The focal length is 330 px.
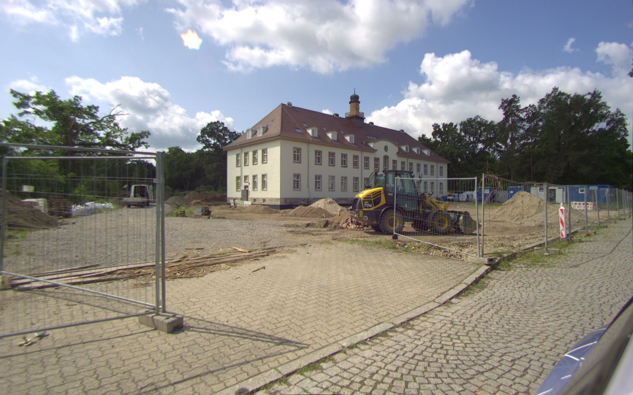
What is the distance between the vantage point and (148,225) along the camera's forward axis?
15.3m

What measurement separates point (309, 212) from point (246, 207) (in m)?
13.3

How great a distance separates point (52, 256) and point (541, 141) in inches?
3282

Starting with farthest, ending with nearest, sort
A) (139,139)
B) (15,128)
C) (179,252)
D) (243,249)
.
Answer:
(139,139)
(15,128)
(243,249)
(179,252)

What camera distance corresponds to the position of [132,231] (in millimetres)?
12617

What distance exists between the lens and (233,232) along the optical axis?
479 inches

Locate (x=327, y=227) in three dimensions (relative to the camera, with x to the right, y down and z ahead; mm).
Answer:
(732, 1599, 16016)

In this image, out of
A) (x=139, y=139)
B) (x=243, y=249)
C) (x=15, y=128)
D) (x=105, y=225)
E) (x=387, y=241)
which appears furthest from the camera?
(x=139, y=139)

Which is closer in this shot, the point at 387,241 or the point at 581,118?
the point at 387,241

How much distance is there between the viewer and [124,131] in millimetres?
58446

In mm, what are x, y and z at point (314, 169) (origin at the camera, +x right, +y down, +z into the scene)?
(327, -3606, 50419)

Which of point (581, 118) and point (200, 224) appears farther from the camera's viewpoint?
point (581, 118)

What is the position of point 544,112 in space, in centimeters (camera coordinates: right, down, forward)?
(5211, -1760, 7359)

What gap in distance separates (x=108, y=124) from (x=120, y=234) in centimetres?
4576

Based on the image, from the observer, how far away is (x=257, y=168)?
50371 millimetres

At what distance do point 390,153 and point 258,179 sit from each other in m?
27.5

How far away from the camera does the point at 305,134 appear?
50.5 meters

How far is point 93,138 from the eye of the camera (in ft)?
168

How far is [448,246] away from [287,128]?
4222 cm

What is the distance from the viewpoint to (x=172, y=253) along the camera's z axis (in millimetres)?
8023

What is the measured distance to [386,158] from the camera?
2487 inches

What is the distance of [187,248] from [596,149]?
259ft

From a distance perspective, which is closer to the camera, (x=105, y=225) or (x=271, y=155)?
(x=105, y=225)
